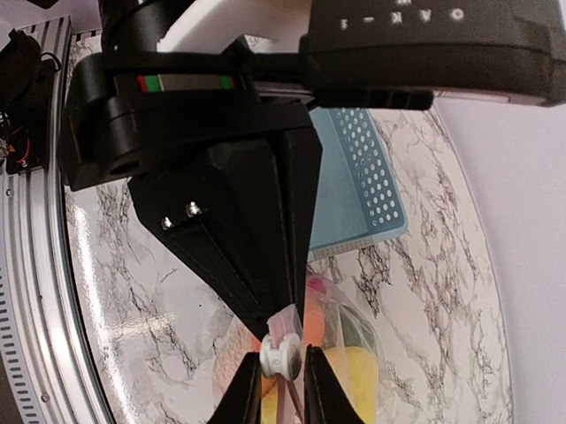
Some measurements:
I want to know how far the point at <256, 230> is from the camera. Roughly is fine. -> 9 cm.
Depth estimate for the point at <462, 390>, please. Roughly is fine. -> The camera is 42 cm from the point at <462, 390>.
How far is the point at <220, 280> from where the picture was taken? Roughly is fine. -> Around 11 cm.
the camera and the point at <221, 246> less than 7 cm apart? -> No
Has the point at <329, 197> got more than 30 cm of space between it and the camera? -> Yes
